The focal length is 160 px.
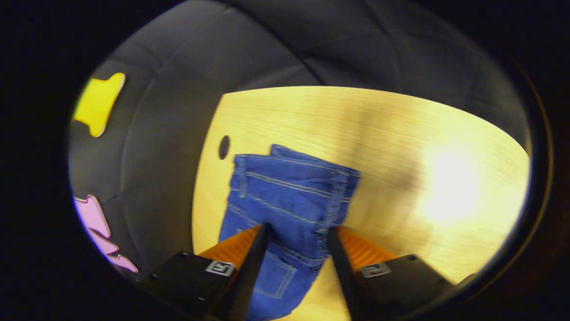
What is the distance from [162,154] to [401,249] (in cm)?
46.4

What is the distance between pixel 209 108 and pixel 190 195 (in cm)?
28.9

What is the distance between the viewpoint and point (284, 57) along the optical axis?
37.2cm

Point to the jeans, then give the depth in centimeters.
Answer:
(292, 190), 14.7 centimeters

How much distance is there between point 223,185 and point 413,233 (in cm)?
29.7

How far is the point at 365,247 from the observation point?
3.21 inches

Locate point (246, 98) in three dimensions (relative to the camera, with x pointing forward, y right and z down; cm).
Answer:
(27.3, -7.5, -13.5)

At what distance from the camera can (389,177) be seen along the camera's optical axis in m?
0.10

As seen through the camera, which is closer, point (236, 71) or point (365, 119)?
point (365, 119)

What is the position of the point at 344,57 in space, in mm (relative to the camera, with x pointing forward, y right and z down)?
(317, 158, -325)

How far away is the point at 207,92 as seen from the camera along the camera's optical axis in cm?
34.8

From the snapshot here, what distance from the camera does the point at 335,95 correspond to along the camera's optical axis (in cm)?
14.6

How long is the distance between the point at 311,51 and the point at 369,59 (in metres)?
0.16

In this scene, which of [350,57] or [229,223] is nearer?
[229,223]

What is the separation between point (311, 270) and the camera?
11.4 cm

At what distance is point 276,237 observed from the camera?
142 millimetres

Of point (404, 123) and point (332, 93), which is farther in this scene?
point (332, 93)

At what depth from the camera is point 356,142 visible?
12.7 centimetres
